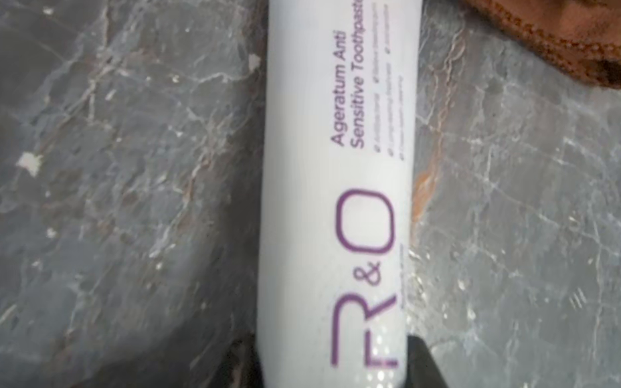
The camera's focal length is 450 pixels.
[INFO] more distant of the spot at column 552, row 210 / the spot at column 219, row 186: spot at column 552, row 210
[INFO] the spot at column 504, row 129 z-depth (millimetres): 136
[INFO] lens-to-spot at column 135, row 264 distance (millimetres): 100
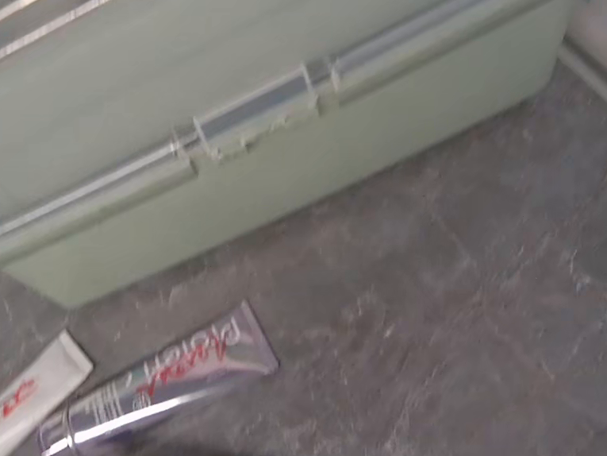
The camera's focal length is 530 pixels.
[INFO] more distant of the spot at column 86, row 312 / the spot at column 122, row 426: spot at column 86, row 312
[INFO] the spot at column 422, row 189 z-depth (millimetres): 412
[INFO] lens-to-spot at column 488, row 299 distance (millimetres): 358
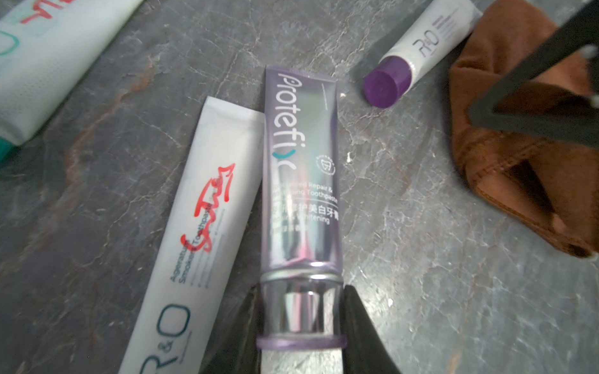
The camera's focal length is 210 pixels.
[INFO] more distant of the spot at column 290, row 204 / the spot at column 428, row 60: spot at column 428, row 60
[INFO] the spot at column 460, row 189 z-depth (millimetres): 168
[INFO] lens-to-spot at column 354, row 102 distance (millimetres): 163
